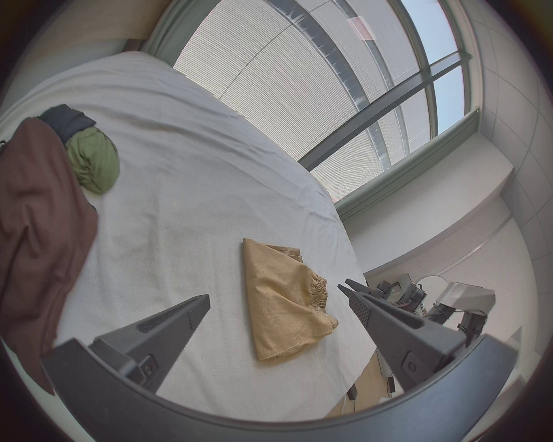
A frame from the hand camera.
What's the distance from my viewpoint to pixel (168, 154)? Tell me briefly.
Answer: The range from the camera to pixel (168, 154) is 29.1 centimetres.
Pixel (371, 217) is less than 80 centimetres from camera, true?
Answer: nope
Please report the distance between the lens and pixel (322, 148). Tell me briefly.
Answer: The range from the camera to pixel (322, 148) is 128.6 centimetres.
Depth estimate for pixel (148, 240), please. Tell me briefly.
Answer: The estimated depth of pixel (148, 240) from the camera is 19.3 centimetres.
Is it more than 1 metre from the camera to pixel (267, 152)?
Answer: nope
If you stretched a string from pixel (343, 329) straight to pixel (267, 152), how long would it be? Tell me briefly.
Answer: The Euclidean distance from pixel (343, 329) to pixel (267, 152) measures 90.9 centimetres.
